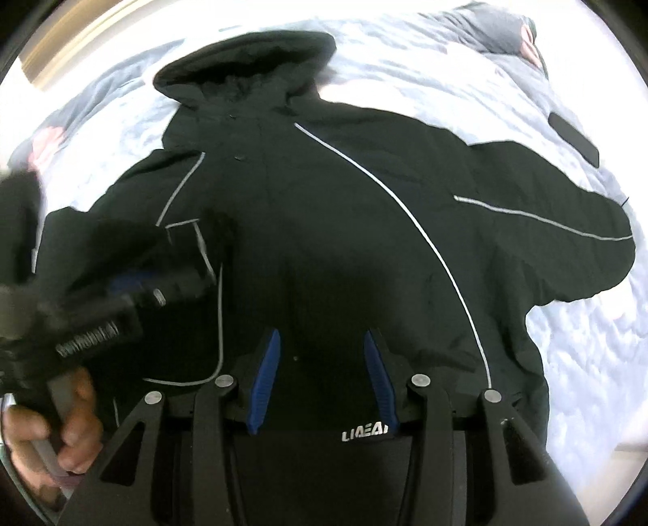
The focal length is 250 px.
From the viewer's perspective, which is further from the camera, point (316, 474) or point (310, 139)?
point (310, 139)

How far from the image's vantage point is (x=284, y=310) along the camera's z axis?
20.5 cm

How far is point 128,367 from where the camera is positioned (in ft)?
0.599

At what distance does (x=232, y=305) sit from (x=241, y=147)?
0.186 m

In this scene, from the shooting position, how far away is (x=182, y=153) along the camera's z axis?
25.9cm

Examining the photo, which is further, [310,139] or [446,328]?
[310,139]

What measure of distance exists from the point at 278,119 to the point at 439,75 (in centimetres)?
34.9

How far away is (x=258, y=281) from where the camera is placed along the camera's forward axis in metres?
0.214

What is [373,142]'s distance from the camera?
10.29 inches

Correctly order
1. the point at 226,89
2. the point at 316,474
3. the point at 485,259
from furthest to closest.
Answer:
the point at 226,89
the point at 485,259
the point at 316,474

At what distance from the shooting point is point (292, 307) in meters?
0.206

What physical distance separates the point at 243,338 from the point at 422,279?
16.3cm

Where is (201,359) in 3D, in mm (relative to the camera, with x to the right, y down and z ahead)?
(-105, 77, 191)

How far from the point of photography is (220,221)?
231 millimetres

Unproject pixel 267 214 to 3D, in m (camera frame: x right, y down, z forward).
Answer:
(-0.053, -0.056, 0.236)

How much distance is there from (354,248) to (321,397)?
131 mm

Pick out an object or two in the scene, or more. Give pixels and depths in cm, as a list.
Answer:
- jacket (324, 226): 22.9 cm
- bedding (405, 68): 33.6 cm

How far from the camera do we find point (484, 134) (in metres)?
0.286
